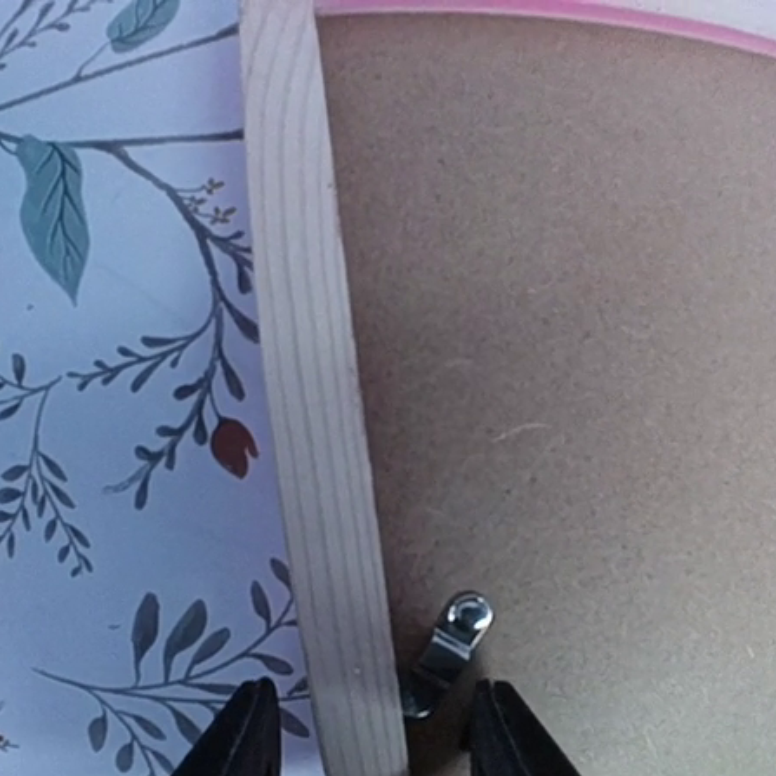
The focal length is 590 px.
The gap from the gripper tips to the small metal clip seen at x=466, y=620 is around 1 inch.
